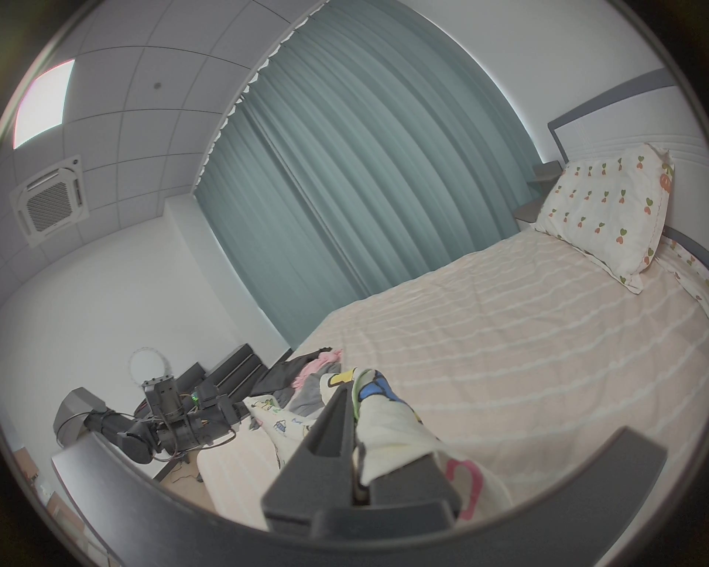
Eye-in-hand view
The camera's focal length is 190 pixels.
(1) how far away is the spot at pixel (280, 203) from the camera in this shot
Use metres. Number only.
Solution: 1.71
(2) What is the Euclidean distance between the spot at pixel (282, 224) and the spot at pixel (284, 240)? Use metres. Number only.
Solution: 0.17
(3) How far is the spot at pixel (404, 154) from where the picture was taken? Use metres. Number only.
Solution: 1.16
